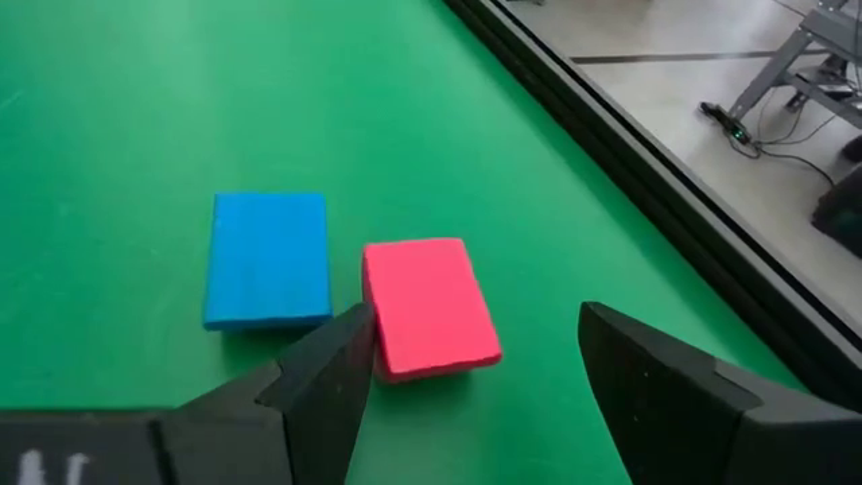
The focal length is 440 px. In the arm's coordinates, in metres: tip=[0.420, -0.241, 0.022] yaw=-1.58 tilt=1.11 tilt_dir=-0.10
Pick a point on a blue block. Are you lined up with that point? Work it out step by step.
Blue block: at (267, 260)
Where the gripper would land if lowered vertically: (474, 321)
Offset right in the image ~ -0.054 m
Offset up in the image ~ 0.013 m
Image right, in the arm's axes = (cos(yaw), sin(yaw)) = (cos(-1.58), sin(-1.58)) = (-0.009, -1.000)
Image up, in the arm's axes = (-sin(yaw), cos(yaw)) = (1.000, -0.009)
Move = offset right * image right + offset up * image up = -0.054 * (-0.009, -1.000) + 0.013 * (1.000, -0.009) = (0.013, 0.054) m
Target = tip + move = (0.420, -0.241) + (0.013, 0.054) = (0.433, -0.187) m
Distance to move = sqrt(0.013**2 + 0.054**2) = 0.056 m
Lined up (within 0.02 m)? 0.056 >= 0.02, so no
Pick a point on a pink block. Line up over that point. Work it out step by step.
Pink block: at (428, 306)
Where the gripper would land if lowered vertically: (474, 321)
Offset right in the image ~ -0.011 m
Offset up in the image ~ 0.003 m
Image right, in the arm's axes = (cos(yaw), sin(yaw)) = (cos(-1.58), sin(-1.58)) = (-0.009, -1.000)
Image up, in the arm's axes = (-sin(yaw), cos(yaw)) = (1.000, -0.009)
Move = offset right * image right + offset up * image up = -0.011 * (-0.009, -1.000) + 0.003 * (1.000, -0.009) = (0.003, 0.011) m
Target = tip + move = (0.420, -0.241) + (0.003, 0.011) = (0.423, -0.230) m
Distance to move = sqrt(0.003**2 + 0.011**2) = 0.011 m
Lined up before moving (within 0.02 m)? 0.011 < 0.02, so yes
